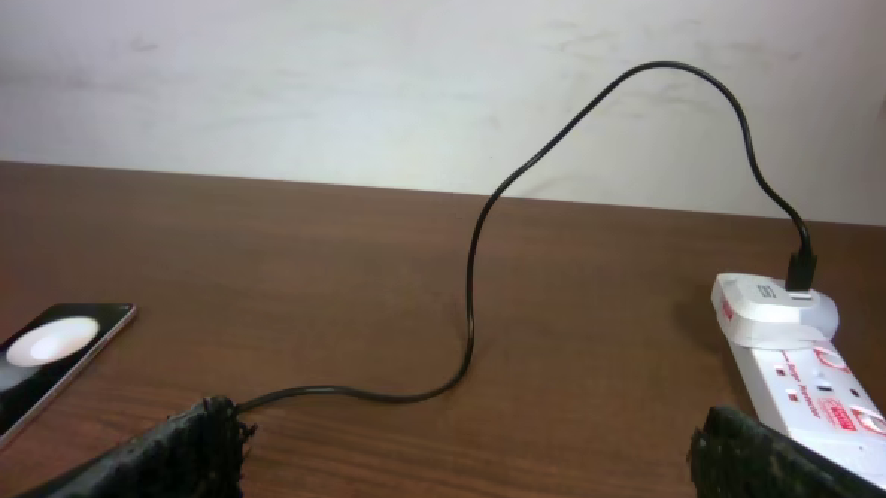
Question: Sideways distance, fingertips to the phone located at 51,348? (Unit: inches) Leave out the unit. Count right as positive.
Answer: -12.5

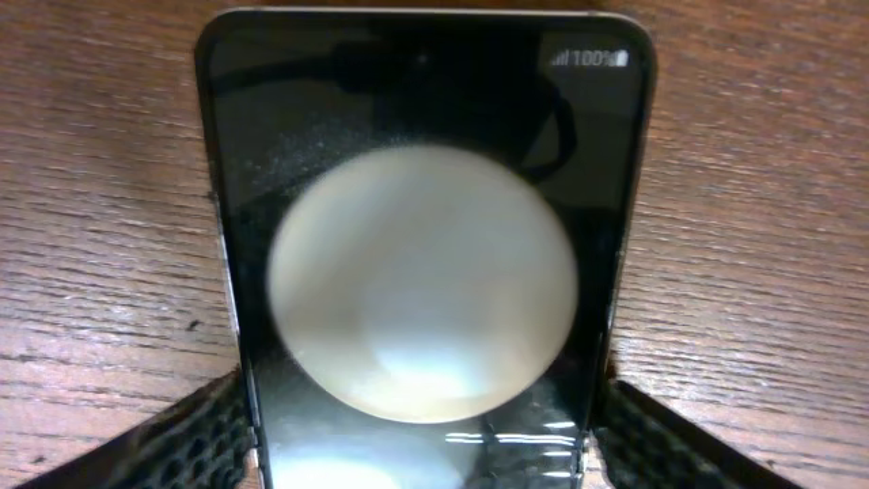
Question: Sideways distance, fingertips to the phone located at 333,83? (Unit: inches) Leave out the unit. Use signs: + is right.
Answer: -0.6

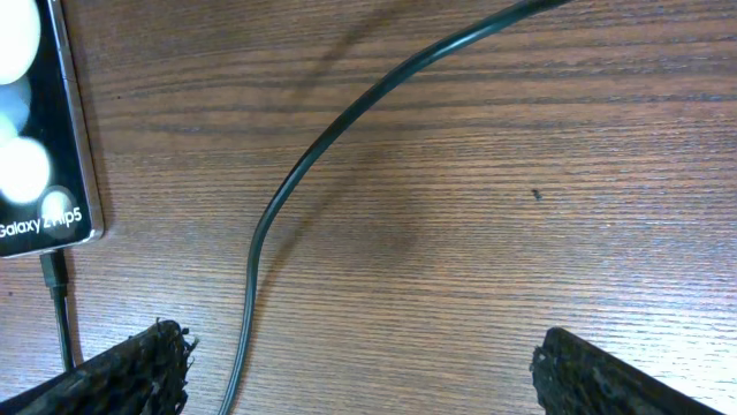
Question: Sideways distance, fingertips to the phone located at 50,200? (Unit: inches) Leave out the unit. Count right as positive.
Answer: -6.5

